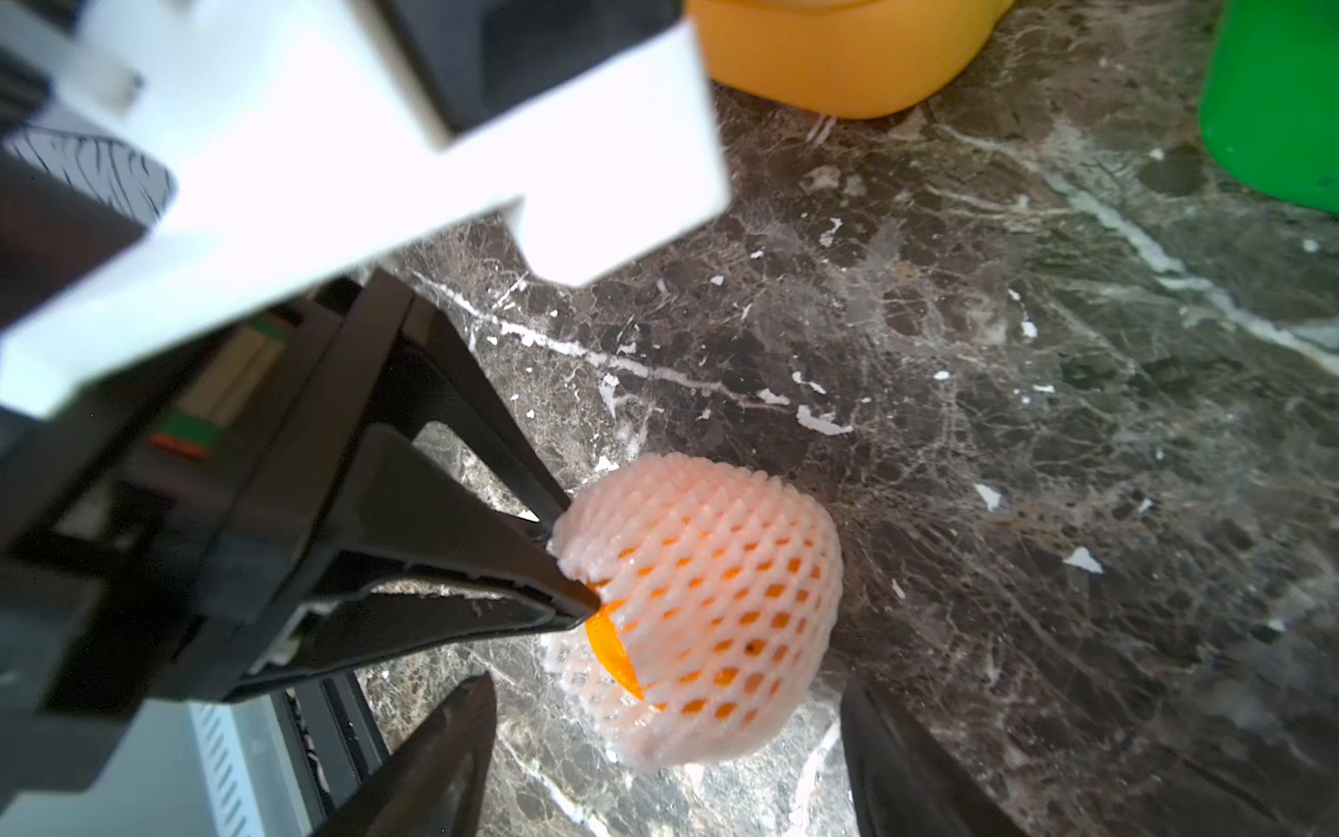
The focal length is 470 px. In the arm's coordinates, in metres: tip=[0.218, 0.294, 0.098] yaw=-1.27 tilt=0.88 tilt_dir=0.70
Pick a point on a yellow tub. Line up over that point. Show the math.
Yellow tub: at (830, 56)
Spot straight below the gripper: (695, 686)
Offset right in the image ≈ 0.047 m
Offset up in the image ≈ 0.193 m
Image right, in the arm's axes = (cos(yaw), sin(yaw)) = (cos(-1.27), sin(-1.27)) = (0.296, -0.955)
Image up, in the arm's axes = (-sin(yaw), cos(yaw)) = (0.955, 0.296)
Move = offset right * image right + offset up * image up = 0.047 * (0.296, -0.955) + 0.193 * (0.955, 0.296) = (0.198, 0.012) m
Target = tip + move = (0.218, 0.294) + (0.198, 0.012) = (0.416, 0.306) m
Distance to move = sqrt(0.198^2 + 0.012^2) = 0.198 m
Lined up already (within 0.02 m)? 0.198 >= 0.02, so no
